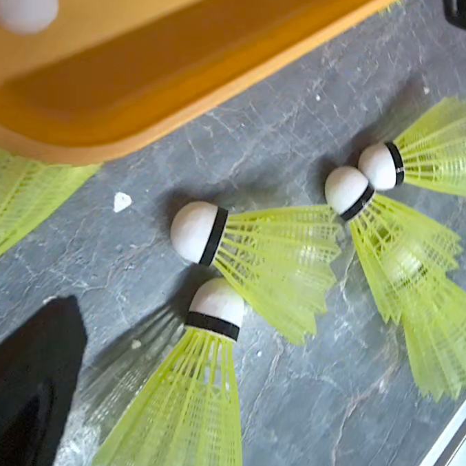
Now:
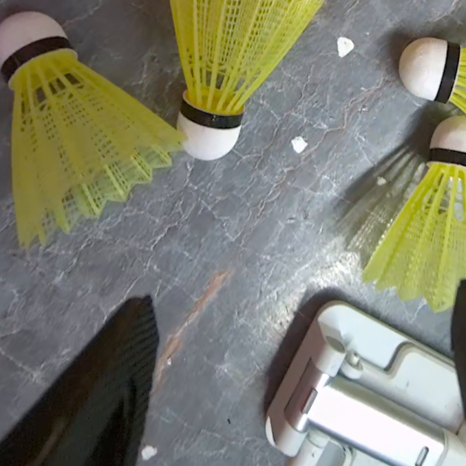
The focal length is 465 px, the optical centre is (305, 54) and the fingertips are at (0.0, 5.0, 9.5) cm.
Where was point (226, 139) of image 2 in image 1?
out of view
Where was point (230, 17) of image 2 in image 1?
out of view
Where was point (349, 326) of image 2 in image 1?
out of view
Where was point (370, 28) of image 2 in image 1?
[151, 185]
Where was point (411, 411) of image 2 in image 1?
out of view
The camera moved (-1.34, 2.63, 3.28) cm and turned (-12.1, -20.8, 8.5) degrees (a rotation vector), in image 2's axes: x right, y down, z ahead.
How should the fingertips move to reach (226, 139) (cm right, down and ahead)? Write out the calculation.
Same point in image 1: out of view, so can't triangulate
Depth by eye ≈ 19.1 cm
Right of the camera ≈ -3.2 cm
Down from the camera ≈ 3.3 cm
Offset = (right, down, depth) - fingertips = (-3.2, 3.3, 19.1) - (0.0, 5.0, 9.5) = (-3.2, -1.7, 9.6) cm
If I closed now, would that point be between the fingertips? no
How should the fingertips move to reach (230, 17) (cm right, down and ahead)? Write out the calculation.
Same point in image 1: out of view, so can't triangulate
Depth by eye ≈ 16.3 cm
Right of the camera = (x - centre x) × depth / focal length = (230 - 305) × 16.3 / 465 = -2.6 cm
Down from the camera = (y - centre y) × depth / focal length = (17 - 54) × 16.3 / 465 = -1.3 cm
Offset = (right, down, depth) - fingertips = (-2.6, -1.3, 16.3) - (0.0, 5.0, 9.5) = (-2.6, -6.3, 6.8) cm
If I closed now, would that point be between the fingertips? no
